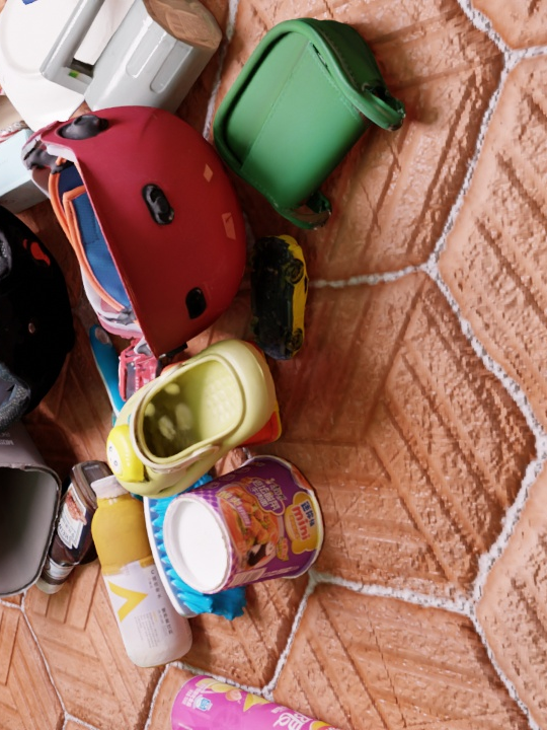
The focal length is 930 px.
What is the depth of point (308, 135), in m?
0.654
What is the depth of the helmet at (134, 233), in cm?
74.4
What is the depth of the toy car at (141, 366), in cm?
85.8
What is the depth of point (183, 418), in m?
0.682
